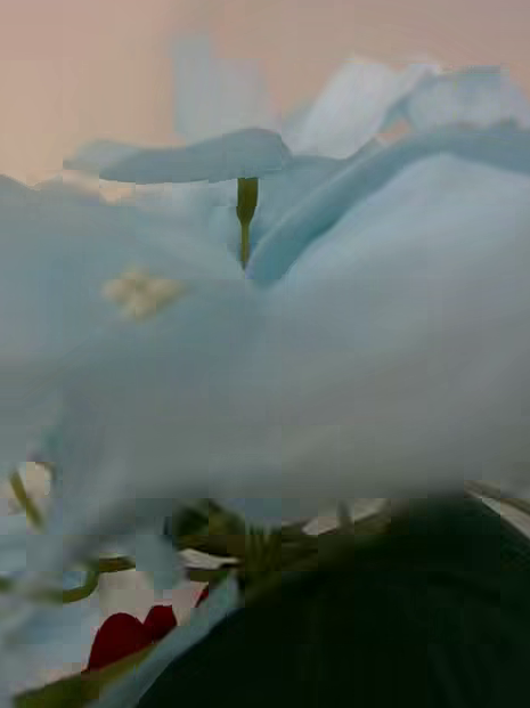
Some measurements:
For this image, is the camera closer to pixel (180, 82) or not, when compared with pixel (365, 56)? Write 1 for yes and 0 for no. 0
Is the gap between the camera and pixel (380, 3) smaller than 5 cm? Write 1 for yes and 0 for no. 0
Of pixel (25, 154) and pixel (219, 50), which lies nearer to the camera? Pixel (219, 50).
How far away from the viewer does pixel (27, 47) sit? 17.8 cm.
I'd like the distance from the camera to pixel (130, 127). 16.1 cm.
